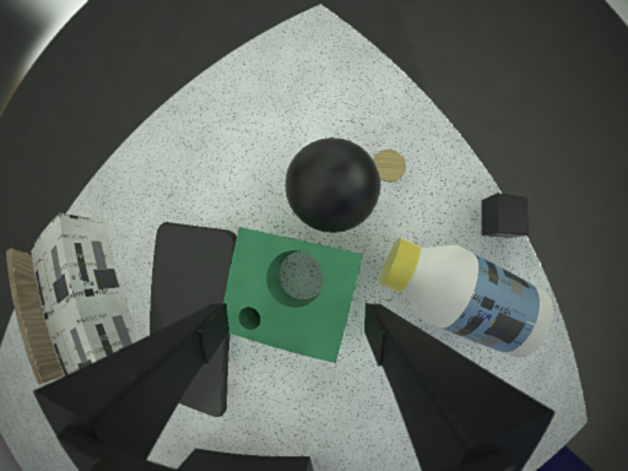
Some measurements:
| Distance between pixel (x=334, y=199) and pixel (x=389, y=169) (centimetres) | 7 |
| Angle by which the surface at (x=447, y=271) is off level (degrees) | 32 |
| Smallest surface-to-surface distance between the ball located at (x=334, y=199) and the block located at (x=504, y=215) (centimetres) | 8 |
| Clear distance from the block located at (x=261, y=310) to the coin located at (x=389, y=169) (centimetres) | 5 |
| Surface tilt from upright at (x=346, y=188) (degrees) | 65 |
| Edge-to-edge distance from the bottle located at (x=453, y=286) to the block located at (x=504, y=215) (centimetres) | 2 |
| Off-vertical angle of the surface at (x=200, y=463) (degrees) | 0 |
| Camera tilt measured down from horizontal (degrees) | 82 |
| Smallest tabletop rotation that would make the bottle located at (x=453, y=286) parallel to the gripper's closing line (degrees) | 25 |
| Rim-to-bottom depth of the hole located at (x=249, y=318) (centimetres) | 3 |
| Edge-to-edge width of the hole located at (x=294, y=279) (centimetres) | 3 |
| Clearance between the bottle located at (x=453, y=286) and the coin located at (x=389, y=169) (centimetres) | 5 |
